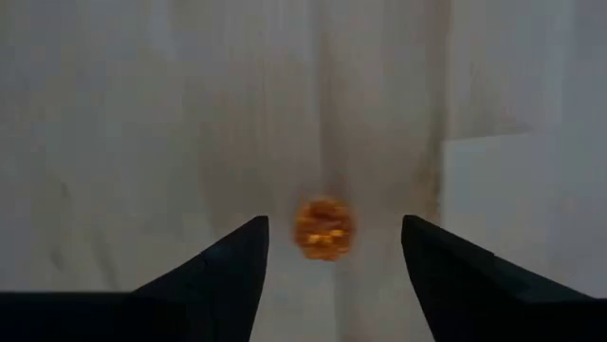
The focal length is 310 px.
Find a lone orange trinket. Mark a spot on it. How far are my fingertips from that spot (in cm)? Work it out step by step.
Where the fingertips would meet: pixel (336, 224), depth ~ 10.9 cm
Lone orange trinket: pixel (323, 228), depth ~ 11.4 cm
Forward = object depth - fingertip depth = 11.4 - 10.9 = 0.5 cm
Right of the fingertips ~ -0.4 cm
Down from the fingertips ~ 0.2 cm
Distance = sqrt(forward**2 + right**2 + down**2) = sqrt(0.5**2 + (-0.4)**2 + 0.2**2) = 0.7 cm
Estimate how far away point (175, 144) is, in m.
0.105
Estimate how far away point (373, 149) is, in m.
0.109
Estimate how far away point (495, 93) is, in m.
0.107
